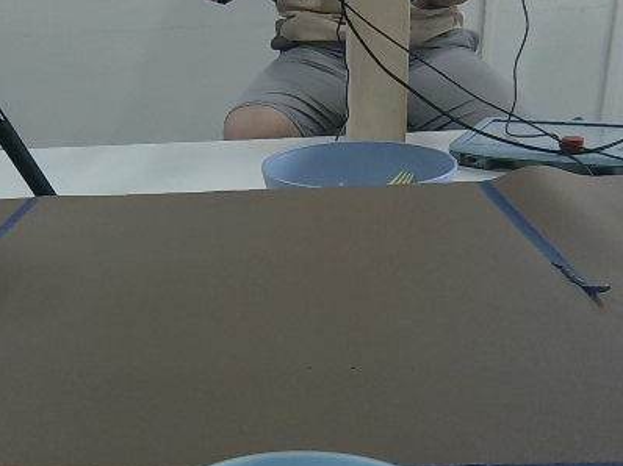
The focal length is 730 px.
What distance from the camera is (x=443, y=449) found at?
30.0 cm

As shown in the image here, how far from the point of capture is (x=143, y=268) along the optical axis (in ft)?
1.607

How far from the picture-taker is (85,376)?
0.357 meters

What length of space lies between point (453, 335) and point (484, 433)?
89 mm

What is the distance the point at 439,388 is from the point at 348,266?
0.155 m

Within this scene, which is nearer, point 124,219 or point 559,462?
point 559,462

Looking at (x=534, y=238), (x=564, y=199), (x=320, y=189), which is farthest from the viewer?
(x=320, y=189)

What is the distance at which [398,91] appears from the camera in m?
1.226

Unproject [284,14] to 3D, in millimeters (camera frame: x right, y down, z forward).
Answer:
(-64, -494, 1700)

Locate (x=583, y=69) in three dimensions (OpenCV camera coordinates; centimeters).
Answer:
(90.4, -54.3, 257.4)

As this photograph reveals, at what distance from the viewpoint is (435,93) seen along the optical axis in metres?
1.513

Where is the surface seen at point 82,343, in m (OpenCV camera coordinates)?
(-0.126, 0.060, 0.389)

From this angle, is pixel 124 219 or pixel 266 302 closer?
pixel 266 302

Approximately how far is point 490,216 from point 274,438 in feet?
1.053

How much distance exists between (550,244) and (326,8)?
48.20 inches

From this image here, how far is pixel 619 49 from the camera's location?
2.560 meters

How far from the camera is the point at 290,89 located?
143.5cm

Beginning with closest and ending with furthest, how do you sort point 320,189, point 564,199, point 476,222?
1. point 476,222
2. point 564,199
3. point 320,189

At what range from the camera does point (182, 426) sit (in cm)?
31.6

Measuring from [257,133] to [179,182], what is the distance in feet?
1.037

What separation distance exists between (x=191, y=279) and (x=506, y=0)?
2.263 m

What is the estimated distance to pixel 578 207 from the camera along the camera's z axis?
590mm
